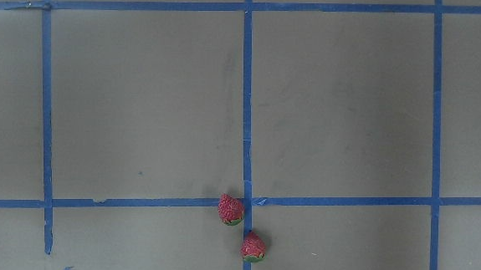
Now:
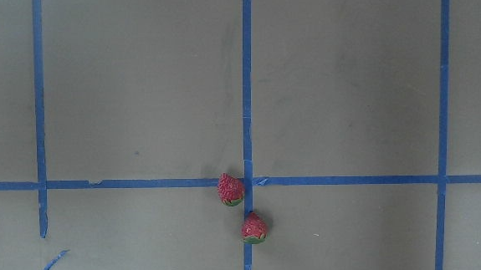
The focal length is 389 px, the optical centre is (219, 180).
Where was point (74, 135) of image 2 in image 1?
[80, 155]
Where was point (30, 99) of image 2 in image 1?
[38, 120]
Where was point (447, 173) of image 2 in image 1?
[441, 195]
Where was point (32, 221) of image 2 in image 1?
[37, 238]
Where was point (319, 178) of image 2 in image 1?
[317, 199]
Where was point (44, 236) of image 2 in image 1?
[49, 252]
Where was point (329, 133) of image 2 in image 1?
[326, 155]
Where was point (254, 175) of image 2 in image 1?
[254, 196]
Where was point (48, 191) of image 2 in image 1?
[54, 209]
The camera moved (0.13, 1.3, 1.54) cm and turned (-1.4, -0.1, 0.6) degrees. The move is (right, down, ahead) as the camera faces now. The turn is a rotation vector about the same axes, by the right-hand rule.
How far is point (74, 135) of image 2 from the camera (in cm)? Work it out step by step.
Same point in image 1: (80, 155)
Lens distortion: small
Corrected for the turn = (80, 155) rotated by (1.4, 0.1, -0.6) degrees = (80, 147)
Parallax in y = 147 - 135 = 12 px
Pixels from centre = 147 - 180 = -33 px
Depth = (focal length * move down - pixels from centre * move ahead) / parallax = (389 * 1.3 - (-33) * 1.54) / 12 = (505.7 - (-50.82)) / 12 = 556.52 / 12 = 46.4 cm
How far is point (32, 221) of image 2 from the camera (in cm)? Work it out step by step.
Same point in image 1: (37, 238)
Lens distortion: small
Corrected for the turn = (37, 238) rotated by (1.4, 0.1, -0.6) degrees = (39, 230)
Parallax in y = 230 - 221 = 9 px, too small to triangulate
Depth ~ 45.9 cm
